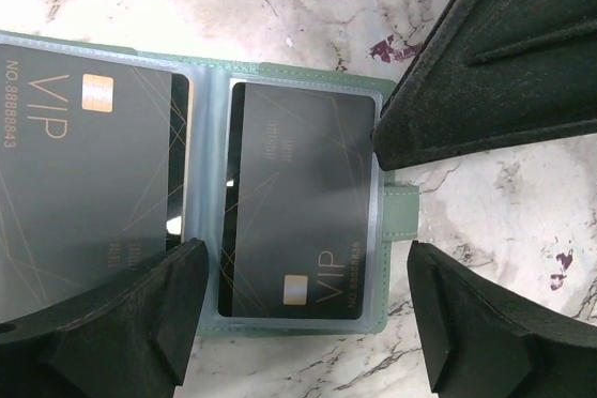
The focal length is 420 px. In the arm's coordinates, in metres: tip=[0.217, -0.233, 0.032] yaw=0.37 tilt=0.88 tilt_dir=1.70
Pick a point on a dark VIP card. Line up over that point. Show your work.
Dark VIP card: pixel (299, 157)
Going straight down, the gripper lands at: (301, 249)
Error right in the picture ≈ -0.001 m
Error up in the picture ≈ 0.035 m
Picture right, in the arm's axes = (cos(yaw), sin(yaw)) = (cos(0.37), sin(0.37)) = (0.932, 0.362)
Picture up, in the arm's axes = (-sin(yaw), cos(yaw)) = (-0.362, 0.932)
Move = error right × picture right + error up × picture up = -0.001 × (0.932, 0.362) + 0.035 × (-0.362, 0.932) = (-0.014, 0.032) m
Goal = tip + move = (0.217, -0.233) + (-0.014, 0.032) = (0.203, -0.201) m
Length of the move = √((-0.014)² + 0.032²) = 0.035 m
Lined up before moving (within 0.02 m)? 0.035 ≥ 0.02, so no
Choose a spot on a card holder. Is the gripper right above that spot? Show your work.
Card holder: pixel (24, 250)
Going straight down, the gripper lands at: (301, 249)
Error right in the picture ≈ -0.088 m
Error up in the picture ≈ 0.004 m
Picture right, in the arm's axes = (cos(yaw), sin(yaw)) = (cos(0.37), sin(0.37)) = (0.932, 0.362)
Picture up, in the arm's axes = (-sin(yaw), cos(yaw)) = (-0.362, 0.932)
Move = error right × picture right + error up × picture up = -0.088 × (0.932, 0.362) + 0.004 × (-0.362, 0.932) = (-0.083, -0.028) m
Goal = tip + move = (0.217, -0.233) + (-0.083, -0.028) = (0.134, -0.261) m
Length of the move = √((-0.083)² + (-0.028)²) = 0.088 m
Lined up (within 0.02 m)? 0.088 ≥ 0.02, so no
